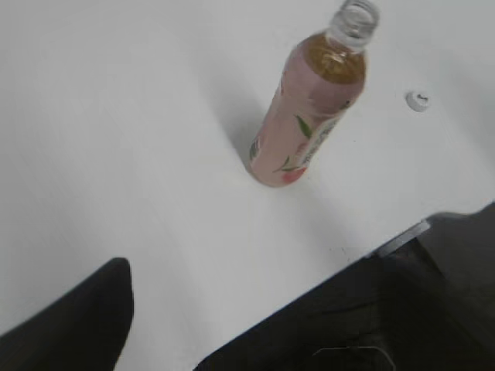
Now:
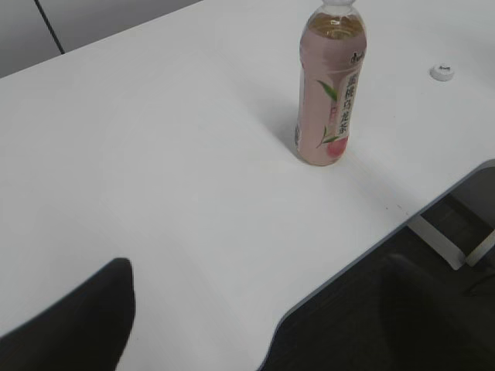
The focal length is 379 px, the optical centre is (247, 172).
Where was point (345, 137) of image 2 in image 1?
[305, 167]
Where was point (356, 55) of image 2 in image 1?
[347, 103]
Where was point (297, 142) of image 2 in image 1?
[252, 158]
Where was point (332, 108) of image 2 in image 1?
[303, 144]
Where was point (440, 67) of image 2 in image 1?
[418, 96]
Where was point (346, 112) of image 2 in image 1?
[315, 147]
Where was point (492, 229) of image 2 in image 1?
hidden
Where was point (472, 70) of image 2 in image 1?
[447, 106]
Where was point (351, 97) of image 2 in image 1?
[326, 135]
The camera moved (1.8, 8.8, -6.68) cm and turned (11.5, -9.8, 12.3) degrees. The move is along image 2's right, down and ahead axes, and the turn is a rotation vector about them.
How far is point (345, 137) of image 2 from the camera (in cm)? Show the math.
In image 1: (305, 167)
Lens distortion: small
Without the rotation = (305, 167) rotated by (-11.5, 9.8, -12.3) degrees = (381, 225)
Parallax in y = 225 - 137 = 88 px
Pixels from centre = 225 - 172 = 53 px
Depth = (focal length × move down - pixels from centre × move ahead) / parallax = (379 × 8.8 - 53 × (-6.68)) / 88 = (3335.2 - (-354.04)) / 88 = 3689.24 / 88 = 41.9 cm
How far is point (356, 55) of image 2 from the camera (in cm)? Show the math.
In image 1: (347, 103)
Lens distortion: small
Without the rotation = (347, 103) rotated by (-11.5, 9.8, -12.3) degrees = (407, 150)
Parallax in y = 150 - 55 = 95 px
Pixels from centre = 150 - 172 = -22 px
Depth = (focal length × move down - pixels from centre × move ahead) / parallax = (379 × 8.8 - (-22) × (-6.68)) / 95 = (3335.2 - 146.96) / 95 = 3188.24 / 95 = 33.6 cm
